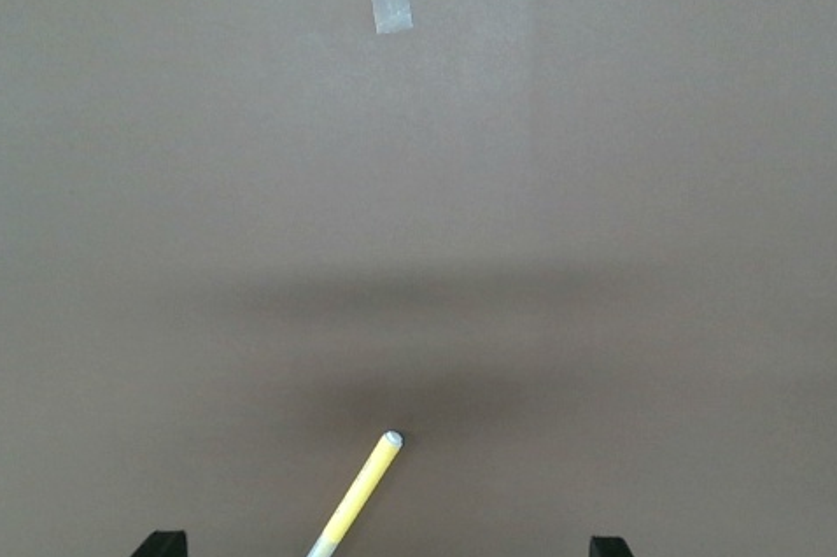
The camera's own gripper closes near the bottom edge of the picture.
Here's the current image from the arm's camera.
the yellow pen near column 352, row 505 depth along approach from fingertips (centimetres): 33.2
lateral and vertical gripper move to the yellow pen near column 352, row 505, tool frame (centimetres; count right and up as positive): (-5.0, -12.6)
